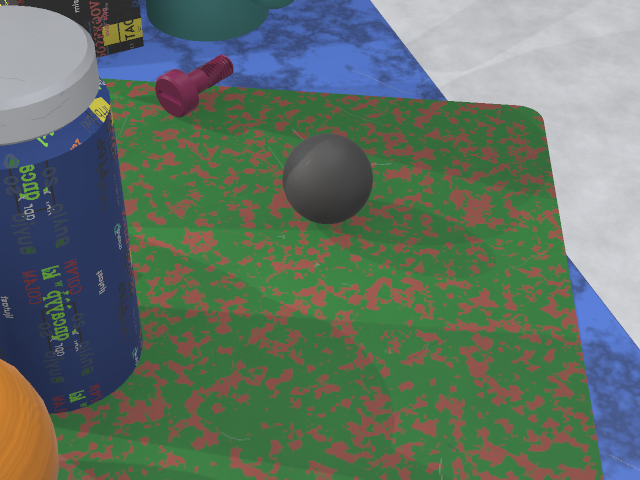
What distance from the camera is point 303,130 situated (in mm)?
495

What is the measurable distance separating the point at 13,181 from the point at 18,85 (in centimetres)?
2.8

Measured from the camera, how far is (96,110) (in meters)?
0.30

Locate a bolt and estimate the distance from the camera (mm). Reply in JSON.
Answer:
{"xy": [187, 87], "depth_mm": 487}

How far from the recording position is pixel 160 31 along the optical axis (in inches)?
22.16

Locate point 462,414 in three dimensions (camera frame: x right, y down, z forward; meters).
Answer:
(0.053, 0.065, 0.366)

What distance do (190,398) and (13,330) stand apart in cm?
7.4

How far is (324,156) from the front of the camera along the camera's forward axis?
0.42m

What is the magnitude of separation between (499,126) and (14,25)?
0.27 meters

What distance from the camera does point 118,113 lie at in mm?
501

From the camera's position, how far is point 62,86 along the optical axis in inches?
10.94

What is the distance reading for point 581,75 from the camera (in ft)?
5.48

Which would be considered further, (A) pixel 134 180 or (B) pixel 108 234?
(A) pixel 134 180

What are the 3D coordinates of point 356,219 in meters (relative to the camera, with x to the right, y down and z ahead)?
(0.016, -0.009, 0.446)

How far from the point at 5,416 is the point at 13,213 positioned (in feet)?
0.19

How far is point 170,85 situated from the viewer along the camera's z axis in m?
0.49

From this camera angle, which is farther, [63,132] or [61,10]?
[61,10]

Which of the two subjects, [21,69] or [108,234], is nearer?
[21,69]
